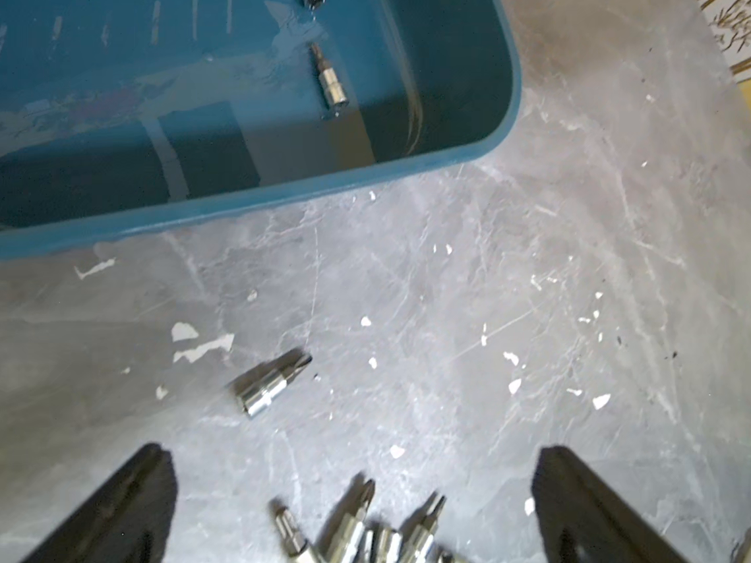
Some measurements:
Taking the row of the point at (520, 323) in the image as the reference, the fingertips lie below it.
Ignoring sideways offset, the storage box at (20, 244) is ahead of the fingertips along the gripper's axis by 2.7 centimeters.
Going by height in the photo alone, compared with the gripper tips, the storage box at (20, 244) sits higher.
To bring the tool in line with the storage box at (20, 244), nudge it left.
